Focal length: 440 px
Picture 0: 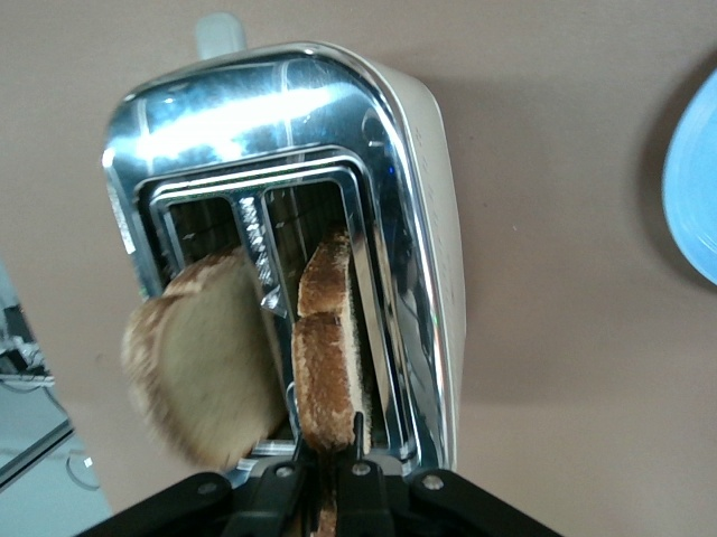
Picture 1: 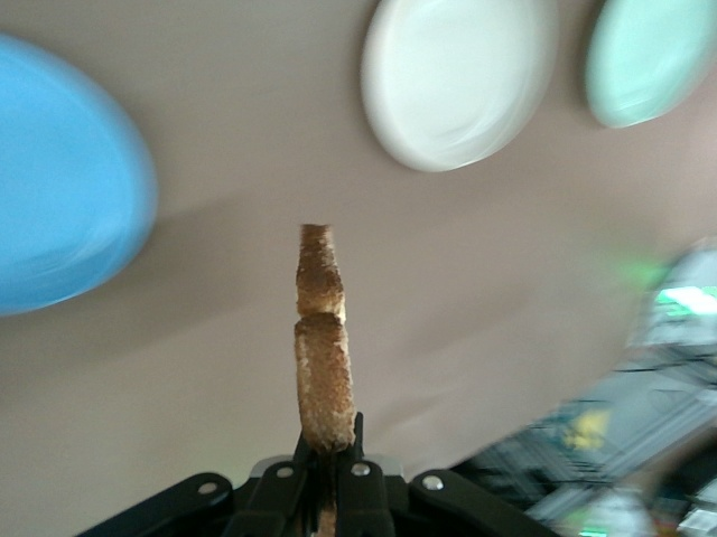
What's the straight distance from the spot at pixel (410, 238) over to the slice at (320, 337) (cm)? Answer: 38.8
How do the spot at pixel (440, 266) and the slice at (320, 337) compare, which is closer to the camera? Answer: slice at (320, 337)
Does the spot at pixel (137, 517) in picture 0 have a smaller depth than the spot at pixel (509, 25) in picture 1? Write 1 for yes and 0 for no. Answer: 1
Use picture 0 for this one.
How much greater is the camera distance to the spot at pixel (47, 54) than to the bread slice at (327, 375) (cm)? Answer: 25.4
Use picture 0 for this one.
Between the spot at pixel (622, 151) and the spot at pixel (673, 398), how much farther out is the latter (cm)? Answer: 5.5
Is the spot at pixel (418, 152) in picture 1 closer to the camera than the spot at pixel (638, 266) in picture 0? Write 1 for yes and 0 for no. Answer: 0
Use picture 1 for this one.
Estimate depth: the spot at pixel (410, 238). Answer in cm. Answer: 51.3
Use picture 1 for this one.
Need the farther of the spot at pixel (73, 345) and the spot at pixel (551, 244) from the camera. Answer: spot at pixel (551, 244)
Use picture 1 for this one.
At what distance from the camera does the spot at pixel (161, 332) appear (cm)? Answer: 43.3
